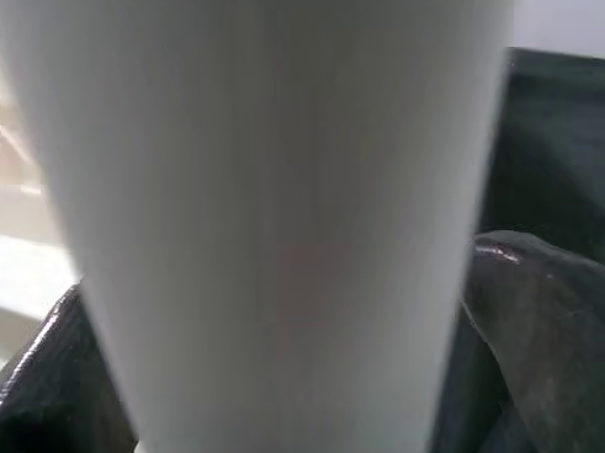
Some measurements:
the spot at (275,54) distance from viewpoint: 4.7 cm.
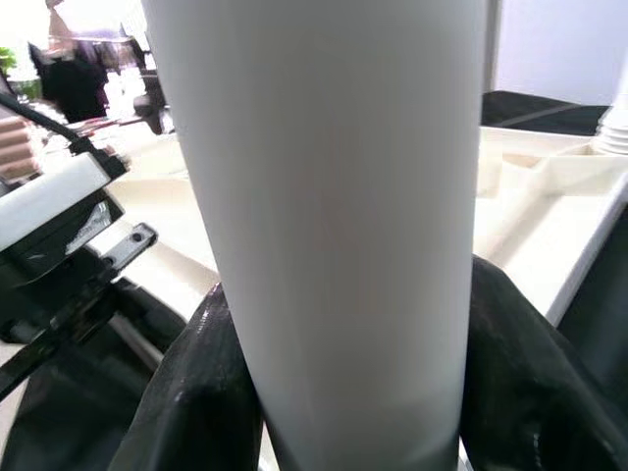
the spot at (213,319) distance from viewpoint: 6.6 cm.
